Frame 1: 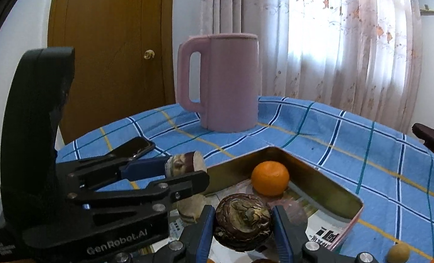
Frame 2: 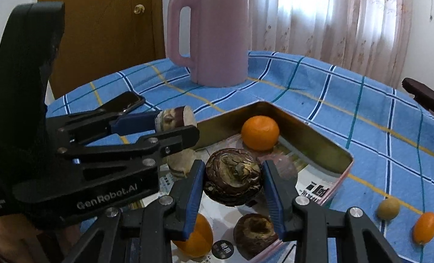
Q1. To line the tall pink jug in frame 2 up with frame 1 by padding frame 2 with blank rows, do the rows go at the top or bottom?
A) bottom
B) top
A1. B

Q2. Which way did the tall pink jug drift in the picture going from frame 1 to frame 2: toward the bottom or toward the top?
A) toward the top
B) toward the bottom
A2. A

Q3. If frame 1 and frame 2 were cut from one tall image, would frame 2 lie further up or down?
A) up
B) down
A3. B

